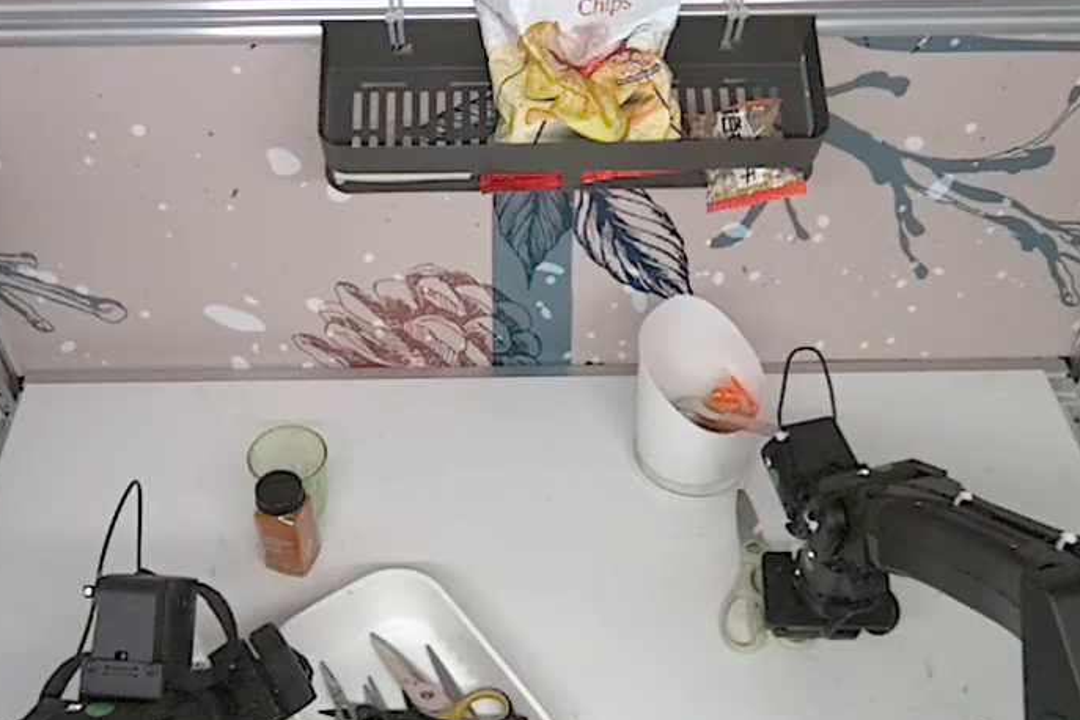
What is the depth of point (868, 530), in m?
0.755
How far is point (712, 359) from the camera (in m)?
1.088
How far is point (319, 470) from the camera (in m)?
1.052
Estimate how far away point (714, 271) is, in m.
1.213
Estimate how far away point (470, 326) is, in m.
1.247
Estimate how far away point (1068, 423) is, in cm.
120.8
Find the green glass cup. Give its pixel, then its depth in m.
(279, 448), 1.096 m
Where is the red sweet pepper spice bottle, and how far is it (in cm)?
(288, 522), 101.4 cm
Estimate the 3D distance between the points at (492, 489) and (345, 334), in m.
0.263
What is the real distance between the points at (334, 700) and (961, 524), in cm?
53.6
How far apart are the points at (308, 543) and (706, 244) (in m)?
0.511
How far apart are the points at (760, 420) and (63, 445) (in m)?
0.704
